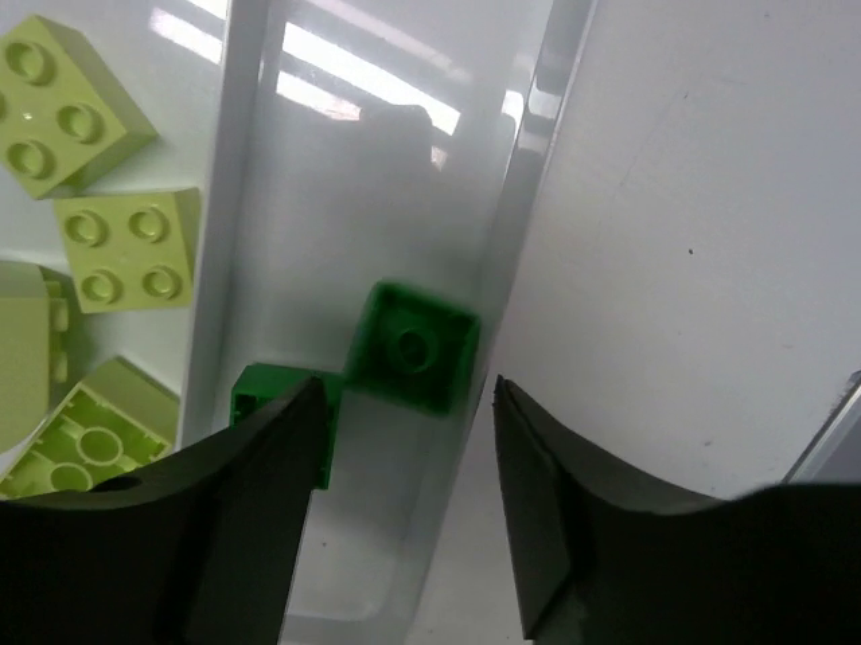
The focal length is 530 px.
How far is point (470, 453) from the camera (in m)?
0.196
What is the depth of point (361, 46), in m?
0.147
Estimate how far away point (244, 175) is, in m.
0.156
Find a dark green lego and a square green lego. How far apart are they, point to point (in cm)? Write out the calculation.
Dark green lego: at (417, 339), depth ≈ 15.6 cm
Square green lego: at (129, 242), depth ≈ 14.0 cm
Offset across the image ≈ 8.1 cm
Depth offset = 15.6 − 14.0 = 1.6 cm
Straight-line distance = √(offset across the image² + depth offset²) = √(8.1² + 1.6²) = 8.3 cm
